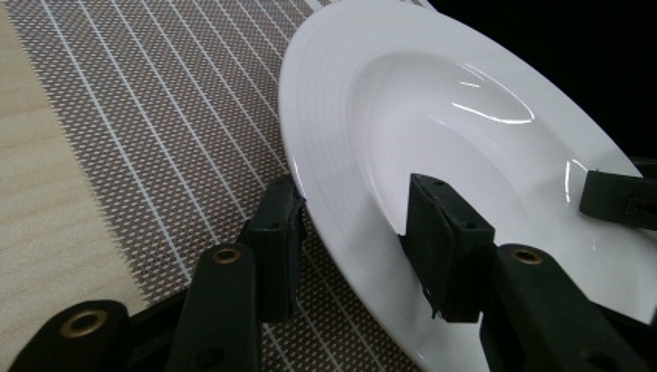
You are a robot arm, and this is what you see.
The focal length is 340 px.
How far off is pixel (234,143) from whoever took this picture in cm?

13.7

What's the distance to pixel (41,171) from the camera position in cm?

10.3

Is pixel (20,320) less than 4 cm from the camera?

No

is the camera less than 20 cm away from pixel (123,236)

Yes

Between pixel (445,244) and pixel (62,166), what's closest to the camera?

pixel (445,244)

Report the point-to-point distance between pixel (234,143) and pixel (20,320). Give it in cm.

8.4

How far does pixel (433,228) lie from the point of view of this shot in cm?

8.2

